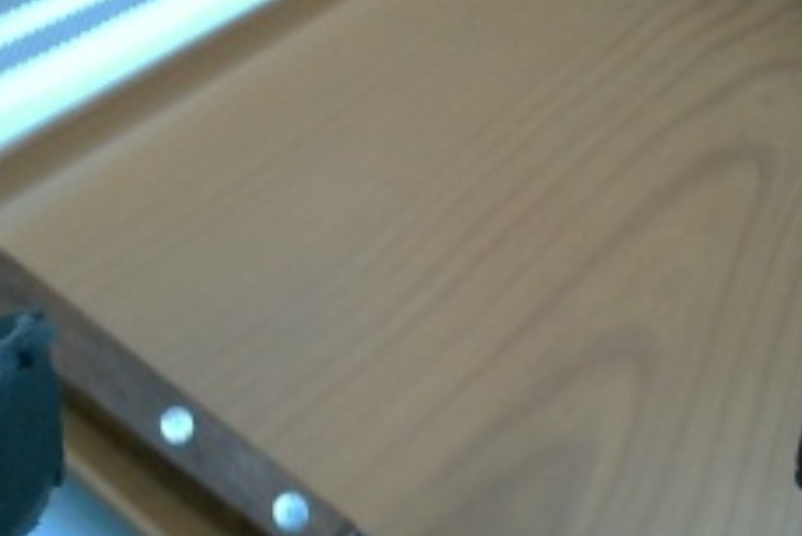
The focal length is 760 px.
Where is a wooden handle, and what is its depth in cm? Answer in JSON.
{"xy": [117, 383], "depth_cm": 14.8}
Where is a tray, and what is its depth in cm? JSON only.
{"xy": [481, 215], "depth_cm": 20.3}
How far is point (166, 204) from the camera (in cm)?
18.8
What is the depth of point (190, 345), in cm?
16.4
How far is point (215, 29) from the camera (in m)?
0.219
